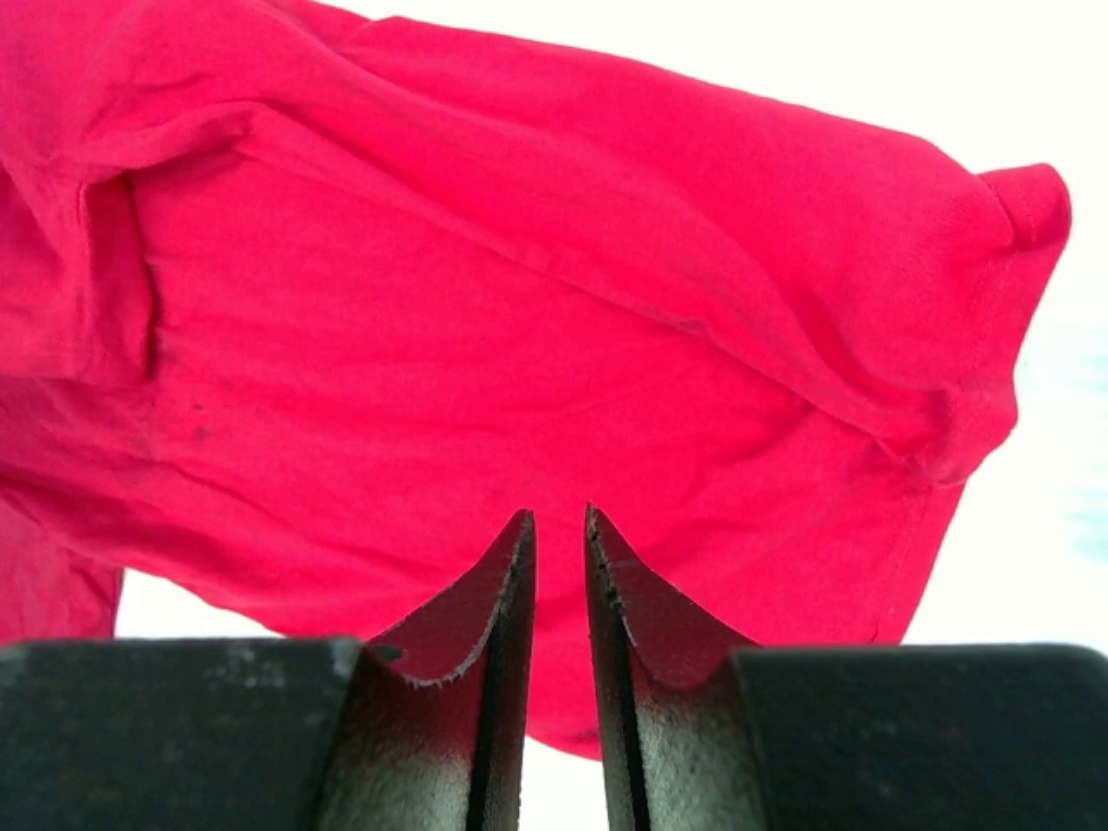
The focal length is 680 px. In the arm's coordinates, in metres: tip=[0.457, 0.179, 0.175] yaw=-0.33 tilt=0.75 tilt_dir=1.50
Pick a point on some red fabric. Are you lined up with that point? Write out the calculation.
Red fabric: pixel (359, 289)
Going straight down, the gripper lands at: (647, 413)
Offset right in the picture ≈ -0.137 m
Offset up in the picture ≈ 0.055 m
Picture right, in the arm's axes = (cos(yaw), sin(yaw)) = (cos(-0.33), sin(-0.33)) = (0.946, -0.324)
Picture up, in the arm's axes = (-sin(yaw), cos(yaw)) = (0.324, 0.946)
Move = offset right × picture right + offset up × picture up = -0.137 × (0.946, -0.324) + 0.055 × (0.324, 0.946) = (-0.112, 0.096) m
New position = tip + move = (0.457, 0.179) + (-0.112, 0.096) = (0.345, 0.275) m
Distance to move = √((-0.112)² + 0.096²) = 0.148 m
Lined up (within 0.02 m)? 0.148 ≥ 0.02, so no
